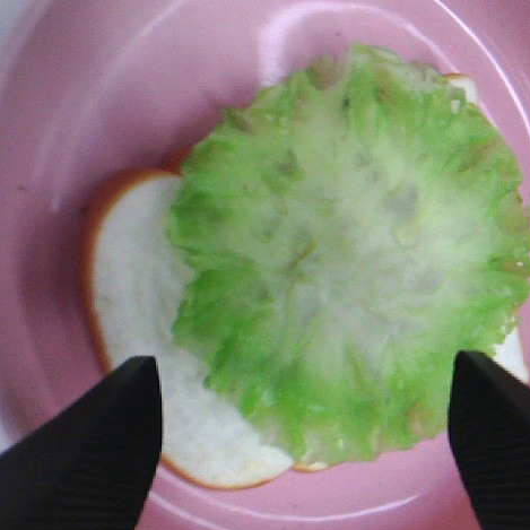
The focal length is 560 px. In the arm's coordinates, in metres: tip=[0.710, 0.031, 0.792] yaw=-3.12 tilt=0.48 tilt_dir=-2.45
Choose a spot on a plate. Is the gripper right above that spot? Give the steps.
Plate: pixel (106, 85)
Spot straight below the gripper: (257, 357)
Error right in the image ≈ -0.035 m
Error up in the image ≈ 0.071 m
Image right, in the arm's axes = (cos(yaw), sin(yaw)) = (cos(-3.12), sin(-3.12)) = (-1.000, -0.022)
Image up, in the arm's axes = (-sin(yaw), cos(yaw)) = (0.022, -1.000)
Move = error right · image right + error up · image up = -0.035 · (-1.000, -0.022) + 0.071 · (0.022, -1.000) = (0.037, -0.070) m
Target = tip + move = (0.710, 0.031) + (0.037, -0.070) = (0.747, -0.039) m
Length of the move = √(0.037² + (-0.070)²) = 0.079 m
Lined up (within 0.02 m)? 0.079 ≥ 0.02, so no
